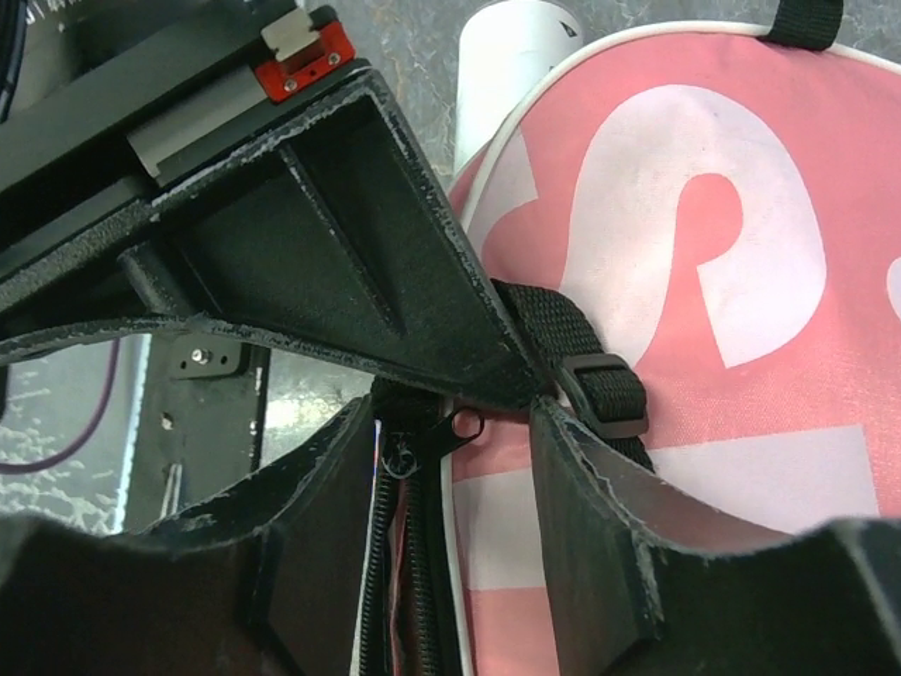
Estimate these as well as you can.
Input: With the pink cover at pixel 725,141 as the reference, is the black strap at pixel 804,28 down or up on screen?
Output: Up
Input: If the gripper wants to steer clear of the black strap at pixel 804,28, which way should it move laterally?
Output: Left
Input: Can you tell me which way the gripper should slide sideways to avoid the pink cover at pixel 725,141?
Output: Left
